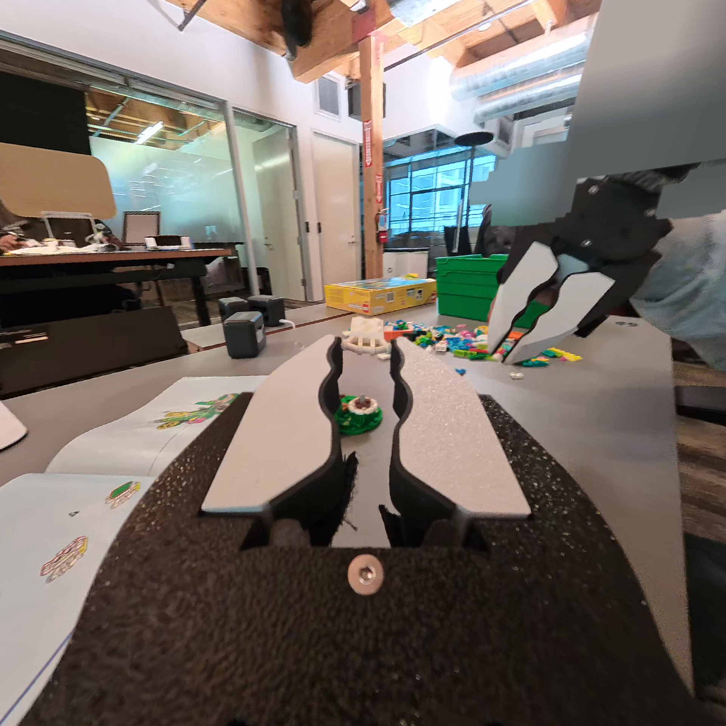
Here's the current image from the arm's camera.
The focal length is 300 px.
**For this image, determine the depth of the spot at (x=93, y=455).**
0.24 meters

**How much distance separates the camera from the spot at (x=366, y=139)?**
3.53 meters

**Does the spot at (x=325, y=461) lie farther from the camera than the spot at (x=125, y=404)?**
no

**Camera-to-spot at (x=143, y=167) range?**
3.11 meters

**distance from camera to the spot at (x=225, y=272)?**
4.17 meters

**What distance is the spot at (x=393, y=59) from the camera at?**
4.26 meters

